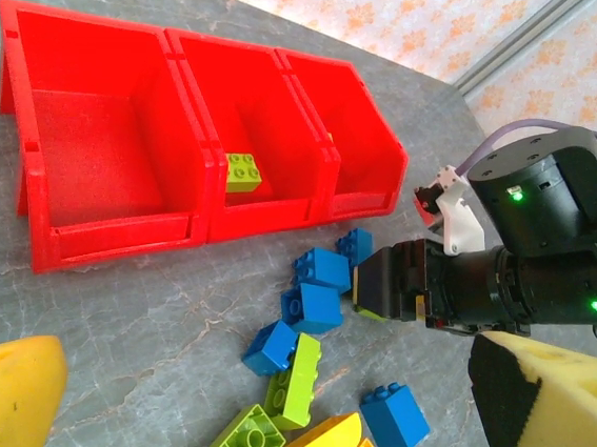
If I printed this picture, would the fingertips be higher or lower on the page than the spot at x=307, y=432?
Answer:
higher
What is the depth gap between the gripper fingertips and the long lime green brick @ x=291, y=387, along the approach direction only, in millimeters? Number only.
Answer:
135
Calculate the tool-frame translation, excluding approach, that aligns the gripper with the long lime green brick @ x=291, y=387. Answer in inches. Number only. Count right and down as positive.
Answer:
[+0.8, +6.8]
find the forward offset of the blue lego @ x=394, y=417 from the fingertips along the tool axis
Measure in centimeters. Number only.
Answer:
14.9
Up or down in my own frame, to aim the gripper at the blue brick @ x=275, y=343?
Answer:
down
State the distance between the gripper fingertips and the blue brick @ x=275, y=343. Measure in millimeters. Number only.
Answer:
220
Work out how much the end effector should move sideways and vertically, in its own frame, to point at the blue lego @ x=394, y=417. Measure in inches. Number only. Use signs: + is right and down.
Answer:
[+4.0, +8.7]
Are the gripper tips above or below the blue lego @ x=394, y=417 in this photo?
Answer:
above
